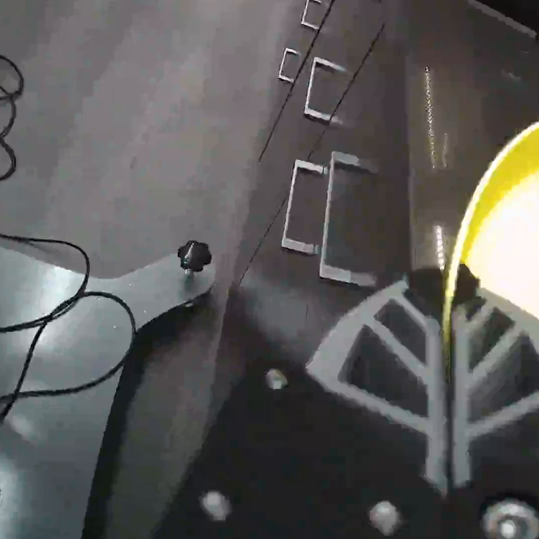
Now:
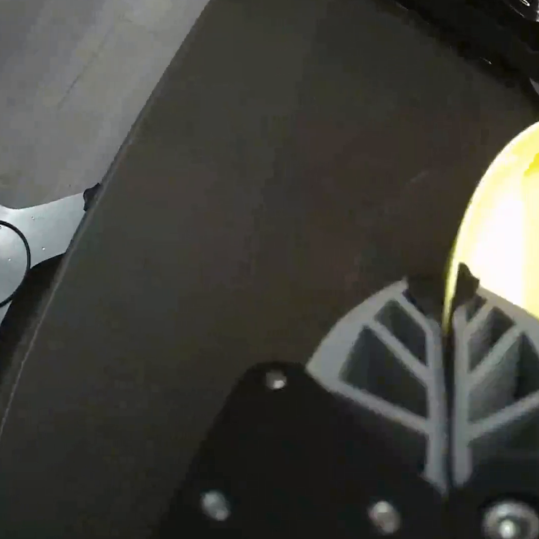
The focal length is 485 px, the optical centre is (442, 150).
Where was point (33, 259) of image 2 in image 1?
[137, 323]
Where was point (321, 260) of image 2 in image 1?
hidden
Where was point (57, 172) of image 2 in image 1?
[143, 242]
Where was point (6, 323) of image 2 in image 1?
[120, 387]
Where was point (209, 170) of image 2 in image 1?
[454, 130]
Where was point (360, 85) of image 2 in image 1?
[506, 73]
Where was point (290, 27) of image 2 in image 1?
[452, 40]
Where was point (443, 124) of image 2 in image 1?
out of view
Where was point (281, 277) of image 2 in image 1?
hidden
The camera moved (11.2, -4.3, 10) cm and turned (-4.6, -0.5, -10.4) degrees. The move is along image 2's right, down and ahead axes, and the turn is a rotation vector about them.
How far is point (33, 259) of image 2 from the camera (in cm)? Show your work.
In image 1: (137, 323)
Lens distortion: too large to triangulate
Depth ≈ 71.2 cm
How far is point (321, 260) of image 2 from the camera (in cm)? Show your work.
In image 1: hidden, so can't triangulate
Depth ≈ 21.0 cm
